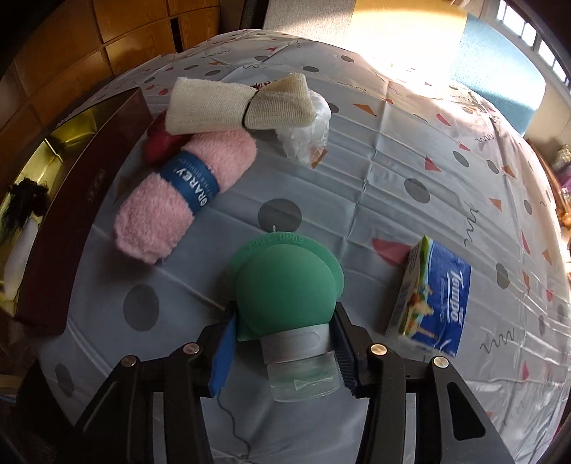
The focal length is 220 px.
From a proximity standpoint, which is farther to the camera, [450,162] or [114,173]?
[450,162]

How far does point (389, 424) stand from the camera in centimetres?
4.0

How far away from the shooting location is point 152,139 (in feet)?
0.524

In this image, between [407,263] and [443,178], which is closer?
[407,263]

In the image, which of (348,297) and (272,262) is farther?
(348,297)

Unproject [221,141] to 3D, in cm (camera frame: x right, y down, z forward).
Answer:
(-4.4, -7.5, 13.6)

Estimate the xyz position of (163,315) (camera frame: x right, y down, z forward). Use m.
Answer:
(-0.077, 0.042, 0.121)

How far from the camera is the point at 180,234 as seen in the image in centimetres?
13.1

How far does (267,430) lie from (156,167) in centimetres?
22.9

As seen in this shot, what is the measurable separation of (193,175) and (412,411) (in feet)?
0.717

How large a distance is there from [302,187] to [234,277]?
0.091 metres

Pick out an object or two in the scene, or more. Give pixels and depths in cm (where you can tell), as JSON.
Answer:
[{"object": "patterned tablecloth", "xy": [393, 171], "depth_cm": 18.6}, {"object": "pink rolled towel", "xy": [178, 200], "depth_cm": 12.1}, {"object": "green silicone squeeze bottle", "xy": [286, 282], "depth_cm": 10.1}, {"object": "blue Tempo tissue pack", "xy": [432, 300], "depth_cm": 11.1}, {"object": "beige rolled cloth", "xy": [228, 104], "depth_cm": 12.5}, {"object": "crumpled clear bag", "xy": [307, 136]}]

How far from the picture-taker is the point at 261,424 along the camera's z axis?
0.323 ft

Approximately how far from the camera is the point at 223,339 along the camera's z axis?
3.34 inches

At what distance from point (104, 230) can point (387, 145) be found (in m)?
0.293

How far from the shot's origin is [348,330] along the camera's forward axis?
0.292ft

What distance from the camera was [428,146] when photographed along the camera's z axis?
0.703ft

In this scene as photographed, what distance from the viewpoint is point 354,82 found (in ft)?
0.972
